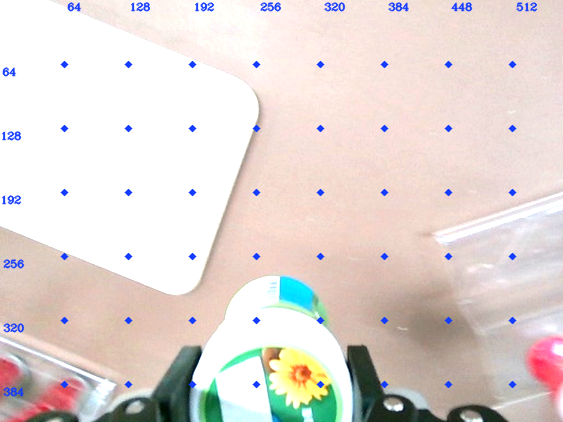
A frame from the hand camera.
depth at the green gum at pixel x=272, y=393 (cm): 13.4
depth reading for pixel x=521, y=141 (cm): 45.4
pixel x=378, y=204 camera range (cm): 48.4
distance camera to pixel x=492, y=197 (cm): 46.7
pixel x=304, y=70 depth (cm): 46.9
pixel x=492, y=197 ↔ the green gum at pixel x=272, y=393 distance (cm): 41.9
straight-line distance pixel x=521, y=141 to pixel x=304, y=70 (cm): 25.3
